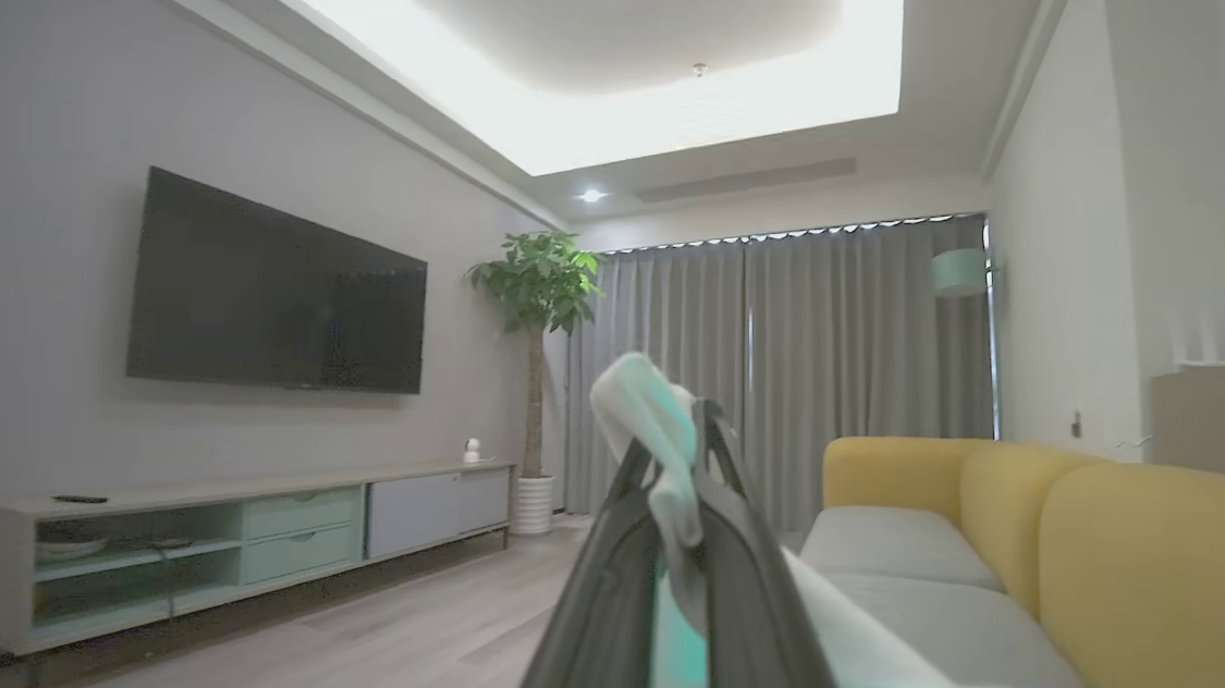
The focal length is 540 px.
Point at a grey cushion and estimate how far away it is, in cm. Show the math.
Pixel: (868, 540)
Edge pixels: (809, 535), (975, 552)
Apparent size = √((975 - 809)² + (552 - 535)²) = 167 px
True size ≈ 51.8 cm
Depth = focal length × true size / apparent size = 540 × 51.8 / 167 = 167.5 cm
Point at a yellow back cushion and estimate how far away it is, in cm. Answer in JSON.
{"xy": [1207, 567], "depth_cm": 61.3}
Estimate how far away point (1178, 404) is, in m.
1.224
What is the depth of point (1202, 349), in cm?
129.7
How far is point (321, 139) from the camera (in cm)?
237.5
